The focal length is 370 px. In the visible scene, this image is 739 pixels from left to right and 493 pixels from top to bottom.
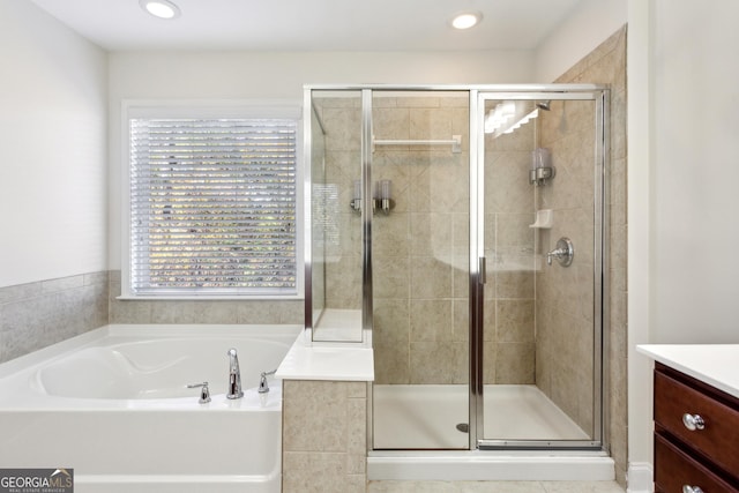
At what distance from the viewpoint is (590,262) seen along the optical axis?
1.86 m

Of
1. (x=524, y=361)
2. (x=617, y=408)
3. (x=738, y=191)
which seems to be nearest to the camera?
(x=738, y=191)

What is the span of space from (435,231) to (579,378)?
3.52ft

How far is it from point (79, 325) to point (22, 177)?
36.2 inches

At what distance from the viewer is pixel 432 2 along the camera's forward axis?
195 centimetres

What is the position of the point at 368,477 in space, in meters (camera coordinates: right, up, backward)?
(0.00, -1.12, -1.80)

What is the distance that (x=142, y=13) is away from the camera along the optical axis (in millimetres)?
2049

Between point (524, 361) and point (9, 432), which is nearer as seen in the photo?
point (9, 432)

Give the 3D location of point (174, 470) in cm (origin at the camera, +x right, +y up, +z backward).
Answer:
(-80, -92, -152)

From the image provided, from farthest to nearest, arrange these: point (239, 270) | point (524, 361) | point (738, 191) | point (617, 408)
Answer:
point (239, 270) → point (524, 361) → point (617, 408) → point (738, 191)

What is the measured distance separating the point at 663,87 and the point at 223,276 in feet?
8.57

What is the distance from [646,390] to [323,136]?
190cm

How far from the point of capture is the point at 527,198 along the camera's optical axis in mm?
1921

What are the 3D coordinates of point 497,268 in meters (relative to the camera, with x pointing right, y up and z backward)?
(0.67, -0.12, -1.94)

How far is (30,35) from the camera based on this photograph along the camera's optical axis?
1931 mm

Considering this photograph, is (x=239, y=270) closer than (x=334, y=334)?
No

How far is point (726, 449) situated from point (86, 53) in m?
3.40

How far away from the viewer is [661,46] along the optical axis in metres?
1.60

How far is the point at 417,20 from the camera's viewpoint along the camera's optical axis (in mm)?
2115

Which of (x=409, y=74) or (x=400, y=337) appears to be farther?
(x=409, y=74)

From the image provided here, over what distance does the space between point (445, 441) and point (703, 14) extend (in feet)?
7.02

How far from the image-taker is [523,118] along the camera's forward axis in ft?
6.19

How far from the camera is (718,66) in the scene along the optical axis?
1386 millimetres
